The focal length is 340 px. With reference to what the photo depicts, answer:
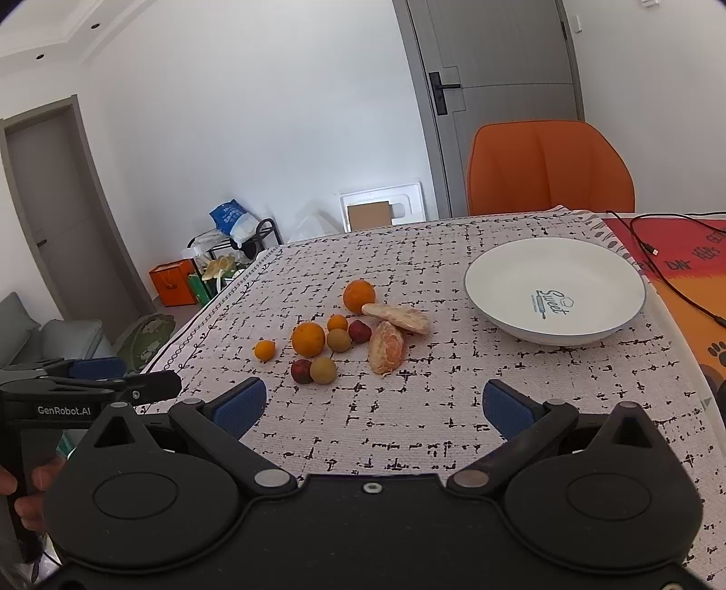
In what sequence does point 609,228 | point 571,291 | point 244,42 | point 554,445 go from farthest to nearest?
point 244,42 → point 609,228 → point 571,291 → point 554,445

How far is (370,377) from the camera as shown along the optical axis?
322mm

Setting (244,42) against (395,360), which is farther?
(244,42)

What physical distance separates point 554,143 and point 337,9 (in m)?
1.408

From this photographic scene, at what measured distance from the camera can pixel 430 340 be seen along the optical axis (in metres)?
0.347

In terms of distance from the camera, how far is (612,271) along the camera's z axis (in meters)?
0.322

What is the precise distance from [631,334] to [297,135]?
1894mm

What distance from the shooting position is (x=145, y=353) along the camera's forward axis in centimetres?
194.2

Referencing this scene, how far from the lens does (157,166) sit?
1955 millimetres

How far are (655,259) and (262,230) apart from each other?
201.6 centimetres

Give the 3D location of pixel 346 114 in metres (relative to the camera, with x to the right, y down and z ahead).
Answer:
(-0.142, -0.999, 1.630)

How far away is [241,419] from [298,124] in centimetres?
194.1

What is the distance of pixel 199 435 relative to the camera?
0.224 feet

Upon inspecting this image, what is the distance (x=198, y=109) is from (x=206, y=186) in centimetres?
54.6

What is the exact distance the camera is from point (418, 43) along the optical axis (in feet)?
4.383

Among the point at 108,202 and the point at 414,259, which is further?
the point at 108,202

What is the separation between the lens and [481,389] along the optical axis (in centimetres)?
27.5

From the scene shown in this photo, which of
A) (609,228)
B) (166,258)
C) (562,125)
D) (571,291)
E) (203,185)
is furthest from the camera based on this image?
(166,258)

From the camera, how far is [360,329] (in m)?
0.364

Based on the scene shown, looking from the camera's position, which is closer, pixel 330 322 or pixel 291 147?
pixel 330 322

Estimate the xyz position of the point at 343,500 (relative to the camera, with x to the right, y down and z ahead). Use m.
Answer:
(-0.005, 0.035, 0.051)

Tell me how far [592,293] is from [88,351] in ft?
5.812

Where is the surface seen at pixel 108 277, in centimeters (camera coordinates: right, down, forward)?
(-213.1, -17.4, 211.3)
